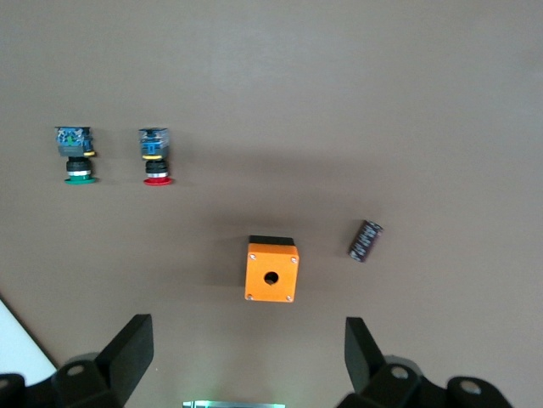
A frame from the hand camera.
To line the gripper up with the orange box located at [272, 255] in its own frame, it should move 12 mm right and 46 mm down.
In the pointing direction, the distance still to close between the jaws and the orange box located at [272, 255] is 298 mm.
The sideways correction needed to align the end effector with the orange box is 12 mm right.
